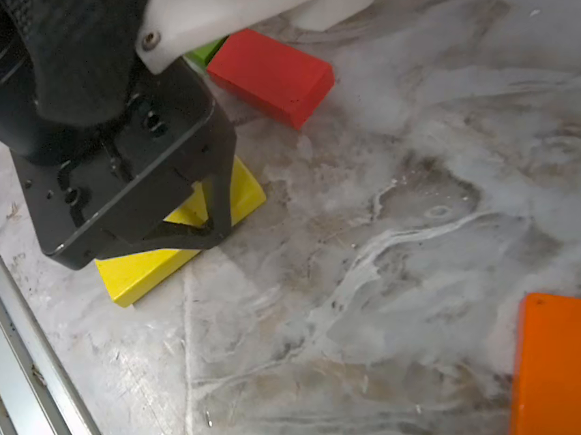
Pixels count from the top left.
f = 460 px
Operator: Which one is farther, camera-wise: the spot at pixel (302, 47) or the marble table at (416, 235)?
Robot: The spot at pixel (302, 47).
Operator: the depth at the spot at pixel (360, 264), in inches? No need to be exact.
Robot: About 9 inches.
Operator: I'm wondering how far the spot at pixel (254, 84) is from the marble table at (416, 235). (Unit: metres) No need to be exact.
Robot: About 0.10 metres.
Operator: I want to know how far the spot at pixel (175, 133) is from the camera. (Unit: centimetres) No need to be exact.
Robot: About 12 centimetres.
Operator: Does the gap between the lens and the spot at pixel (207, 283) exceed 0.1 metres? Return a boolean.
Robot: True
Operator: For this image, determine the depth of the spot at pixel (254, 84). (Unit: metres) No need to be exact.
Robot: About 0.24 metres.
